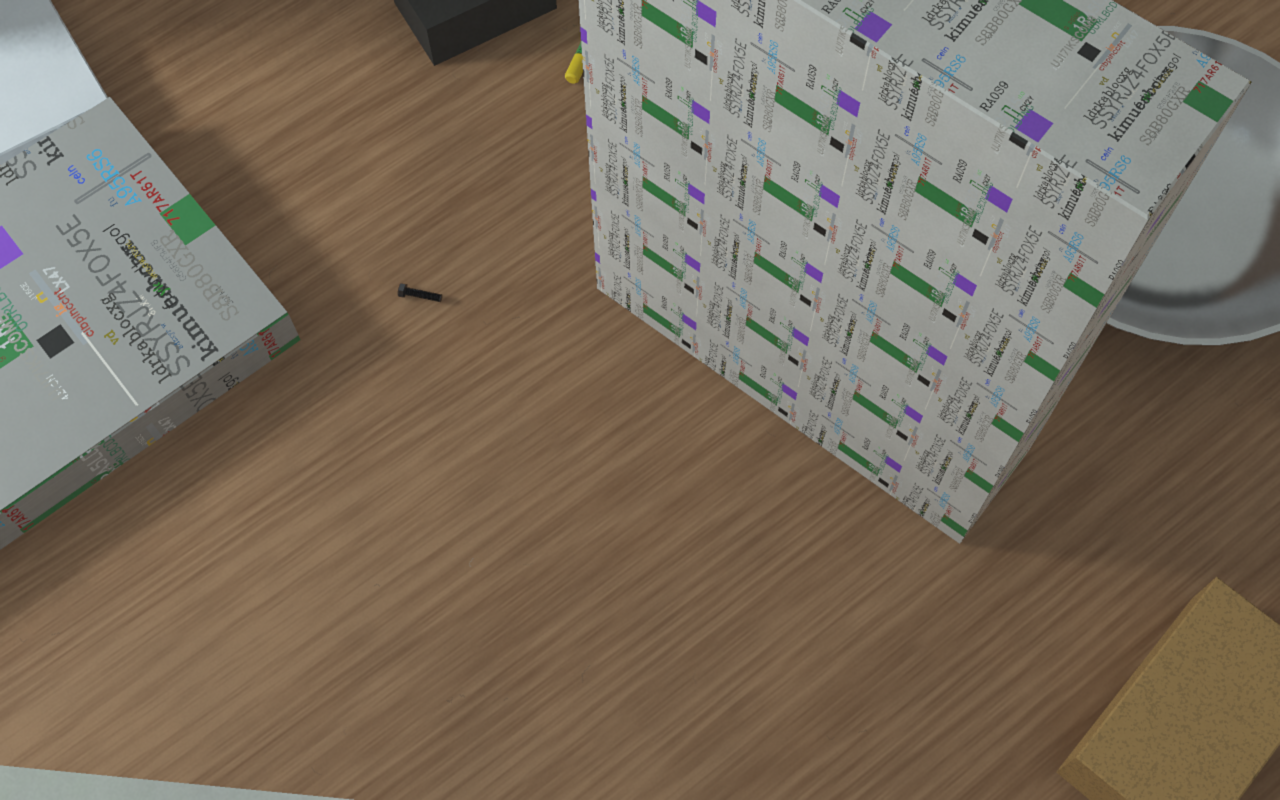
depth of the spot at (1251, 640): 62.9cm
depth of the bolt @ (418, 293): 72.5cm
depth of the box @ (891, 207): 50.5cm
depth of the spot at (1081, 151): 43.2cm
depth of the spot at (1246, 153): 74.6cm
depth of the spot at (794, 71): 48.2cm
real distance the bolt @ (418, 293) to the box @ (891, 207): 28.7cm
